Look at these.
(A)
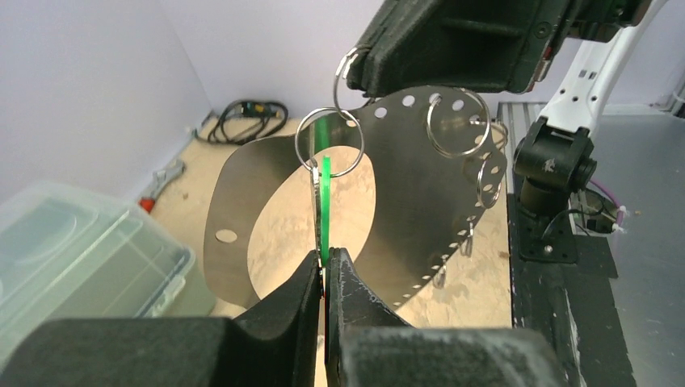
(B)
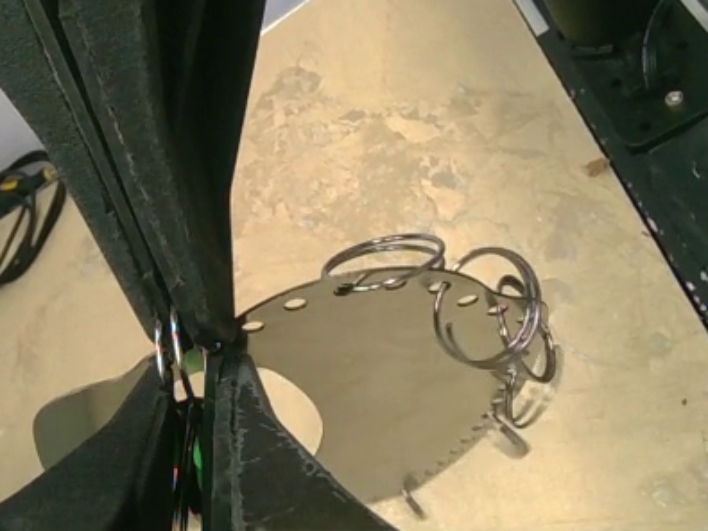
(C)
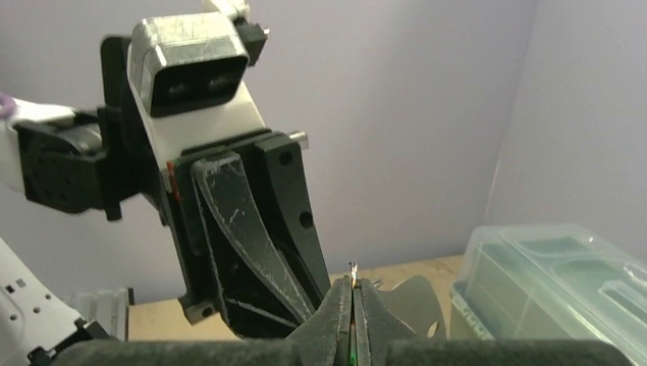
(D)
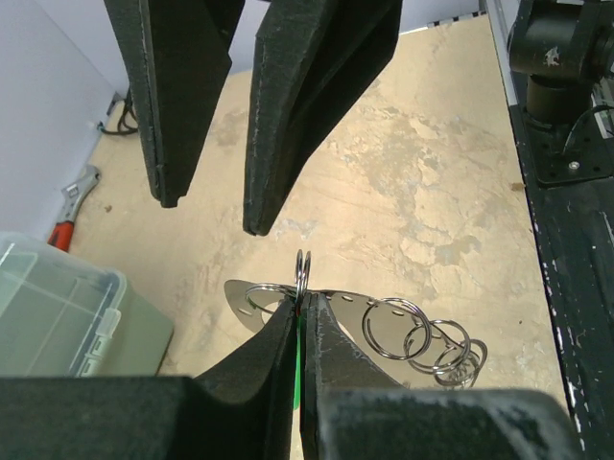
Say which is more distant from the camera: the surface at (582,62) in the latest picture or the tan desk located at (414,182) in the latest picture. The tan desk located at (414,182) in the latest picture.
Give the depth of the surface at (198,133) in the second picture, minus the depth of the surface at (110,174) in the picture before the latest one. -167 mm.
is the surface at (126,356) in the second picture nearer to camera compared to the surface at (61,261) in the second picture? Yes.
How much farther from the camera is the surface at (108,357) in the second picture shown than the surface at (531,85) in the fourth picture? 230 mm.
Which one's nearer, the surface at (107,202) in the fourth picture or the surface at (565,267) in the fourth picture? The surface at (565,267) in the fourth picture.
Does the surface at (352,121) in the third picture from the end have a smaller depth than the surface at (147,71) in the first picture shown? Yes.
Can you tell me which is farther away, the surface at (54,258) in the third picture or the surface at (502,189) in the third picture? The surface at (502,189) in the third picture.
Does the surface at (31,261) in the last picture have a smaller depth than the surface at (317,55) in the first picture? Yes.
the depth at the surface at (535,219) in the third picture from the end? 496 mm.
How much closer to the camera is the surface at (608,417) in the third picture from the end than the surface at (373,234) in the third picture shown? 471 mm.
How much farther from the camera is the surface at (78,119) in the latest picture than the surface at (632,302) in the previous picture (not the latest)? 355 mm.
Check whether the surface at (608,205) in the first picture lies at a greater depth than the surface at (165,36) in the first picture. No.
